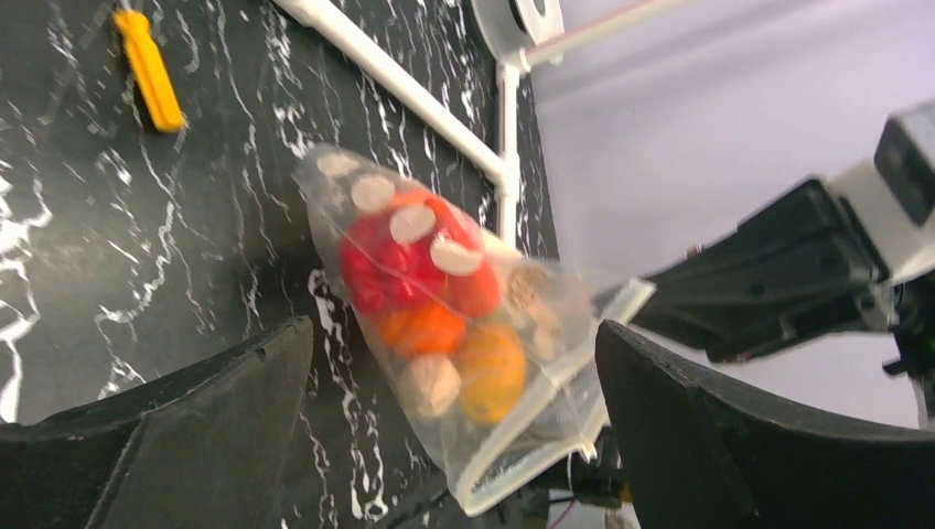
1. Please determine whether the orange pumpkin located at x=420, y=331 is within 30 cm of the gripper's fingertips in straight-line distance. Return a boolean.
True
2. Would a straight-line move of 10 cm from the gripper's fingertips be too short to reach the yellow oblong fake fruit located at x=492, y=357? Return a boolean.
True
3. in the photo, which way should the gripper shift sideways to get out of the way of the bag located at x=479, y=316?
left
